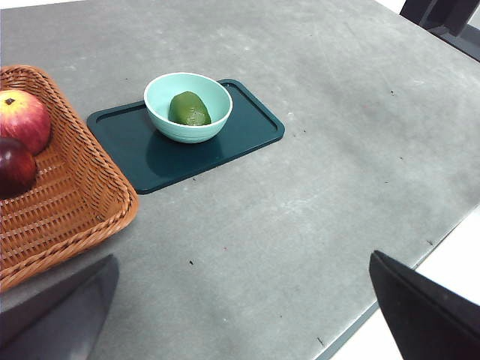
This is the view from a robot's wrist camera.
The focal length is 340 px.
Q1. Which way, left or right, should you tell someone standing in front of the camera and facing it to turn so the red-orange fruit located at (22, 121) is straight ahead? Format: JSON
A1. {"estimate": "right"}

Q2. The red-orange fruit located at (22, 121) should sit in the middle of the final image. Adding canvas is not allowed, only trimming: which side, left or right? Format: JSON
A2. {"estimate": "right"}

